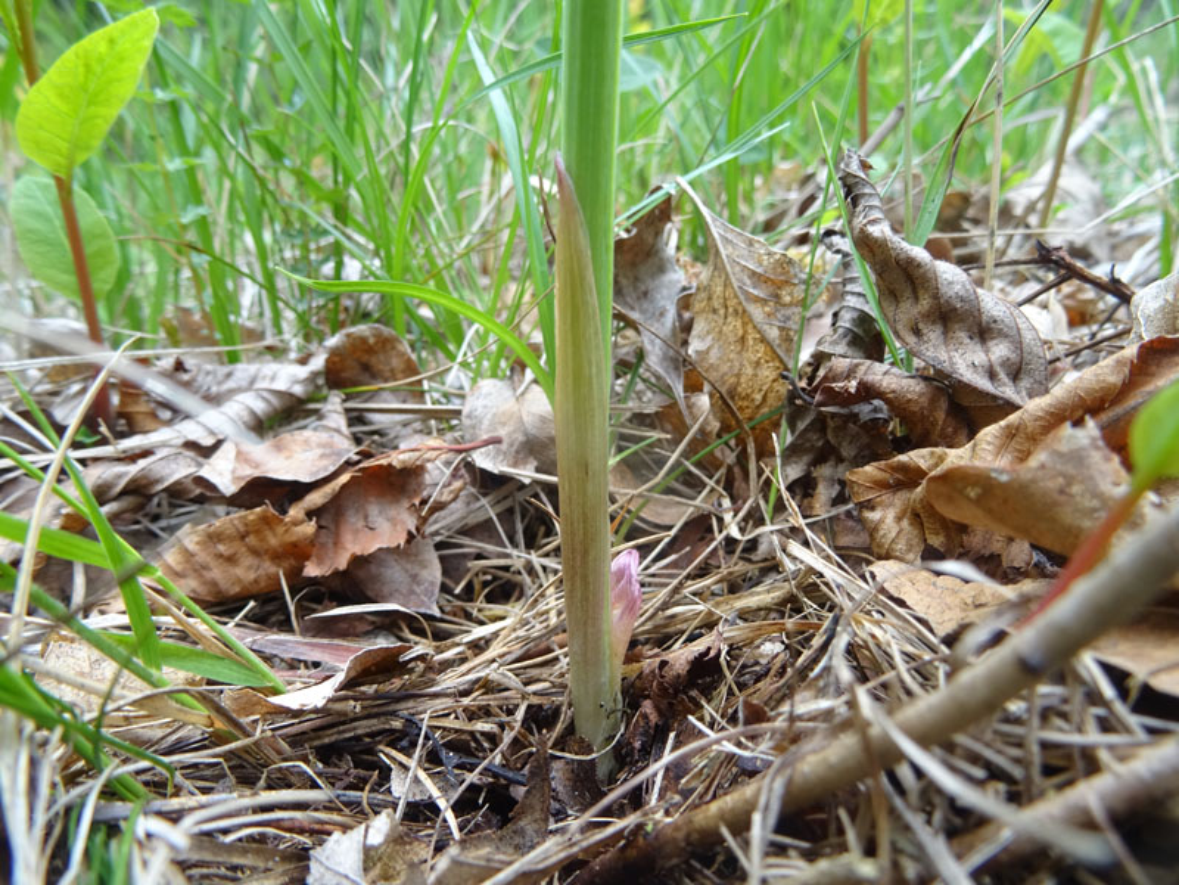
range the curled dry leaf near (308, 533) to the red plant stem near (1089, 549)	141mm
the red plant stem near (1089, 549) camera distance	98mm
relative depth the curled dry leaf near (308, 533) wrt the green leaf near (438, 303)	36mm
estimated 3D distance, the spot at pixel (249, 561) to the pale green stem sheath near (584, 471)	88mm
